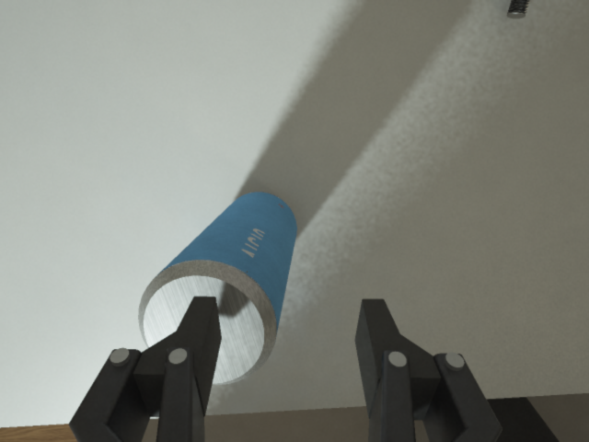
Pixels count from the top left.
Query: In terms of distance from the camera, does the can at pixel (237, 279) exceed the spot at (129, 232)? Reply YES or NO.
Result: NO.
Query: So how far away from us is the spot at (50, 154) in this picture?
Result: Approx. 25.5 centimeters.
Query: the spot at (381, 52) vs the spot at (410, 312), which is further away
Result: The spot at (410, 312).
Query: Estimate how far from the lens the spot at (91, 80) is.
Result: Approx. 24.0 centimeters.
Query: If you measured straight from the can at pixel (237, 279) to the spot at (91, 80) with a ruler, what would you get?
Result: Approx. 19.8 centimeters.
Query: Where along the depth axis is the spot at (107, 217), counting from the camera?
Result: Approx. 26.6 centimeters.
Query: What's the depth to the spot at (546, 351)?
Result: Approx. 27.1 centimeters.
